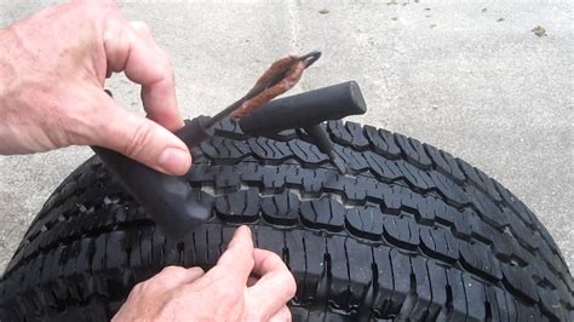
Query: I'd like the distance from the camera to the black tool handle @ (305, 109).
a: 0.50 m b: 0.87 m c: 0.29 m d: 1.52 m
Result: b: 0.87 m
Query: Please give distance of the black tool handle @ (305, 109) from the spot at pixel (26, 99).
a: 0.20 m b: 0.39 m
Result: a: 0.20 m
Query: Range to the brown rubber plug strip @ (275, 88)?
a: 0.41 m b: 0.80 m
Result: b: 0.80 m
